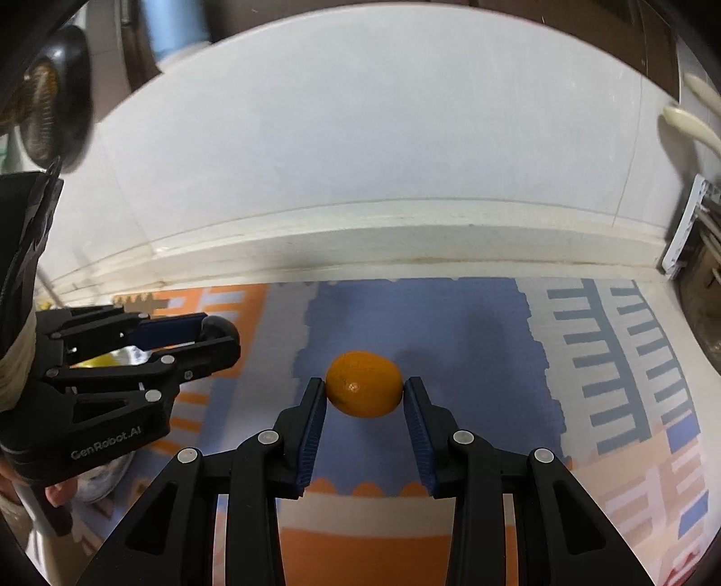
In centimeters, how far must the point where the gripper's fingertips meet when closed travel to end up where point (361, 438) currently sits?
5.5

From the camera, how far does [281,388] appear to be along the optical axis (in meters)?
0.192

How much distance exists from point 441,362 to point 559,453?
4.35 inches

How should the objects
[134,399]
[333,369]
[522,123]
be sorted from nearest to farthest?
[134,399]
[333,369]
[522,123]

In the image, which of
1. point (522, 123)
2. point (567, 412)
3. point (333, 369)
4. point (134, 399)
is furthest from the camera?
point (522, 123)

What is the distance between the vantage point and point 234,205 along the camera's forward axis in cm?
24.7

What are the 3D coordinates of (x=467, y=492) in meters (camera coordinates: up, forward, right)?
(-0.042, 0.051, 0.023)

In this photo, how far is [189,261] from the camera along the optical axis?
0.931ft

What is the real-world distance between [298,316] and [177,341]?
0.368 feet

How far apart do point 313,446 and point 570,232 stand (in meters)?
0.301

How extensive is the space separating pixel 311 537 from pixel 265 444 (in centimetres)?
10.7

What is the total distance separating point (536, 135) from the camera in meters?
0.174

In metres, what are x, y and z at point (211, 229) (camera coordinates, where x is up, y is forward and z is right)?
(0.090, 0.268, -0.172)

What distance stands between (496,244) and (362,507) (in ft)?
0.827

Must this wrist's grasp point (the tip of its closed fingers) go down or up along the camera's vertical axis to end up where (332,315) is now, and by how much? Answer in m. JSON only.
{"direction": "up", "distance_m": 0.032}

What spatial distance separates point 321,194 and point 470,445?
23.7 cm

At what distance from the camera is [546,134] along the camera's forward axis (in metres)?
0.171

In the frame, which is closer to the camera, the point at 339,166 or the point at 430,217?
the point at 339,166

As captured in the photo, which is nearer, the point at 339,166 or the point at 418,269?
the point at 339,166

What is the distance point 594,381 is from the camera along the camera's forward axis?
0.158m

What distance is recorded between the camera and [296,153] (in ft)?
0.686

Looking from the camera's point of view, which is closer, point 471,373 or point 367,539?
point 367,539

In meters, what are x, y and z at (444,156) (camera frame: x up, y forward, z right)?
(0.131, 0.205, 0.068)

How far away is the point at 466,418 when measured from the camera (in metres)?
0.162

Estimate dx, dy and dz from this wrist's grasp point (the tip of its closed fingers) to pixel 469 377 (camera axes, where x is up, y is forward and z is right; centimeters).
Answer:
(-1.1, 5.3, 7.2)

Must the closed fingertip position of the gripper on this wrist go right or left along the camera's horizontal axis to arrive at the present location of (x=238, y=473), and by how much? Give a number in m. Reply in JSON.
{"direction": "left", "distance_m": 0.033}

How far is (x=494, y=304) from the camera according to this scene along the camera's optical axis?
0.723 ft
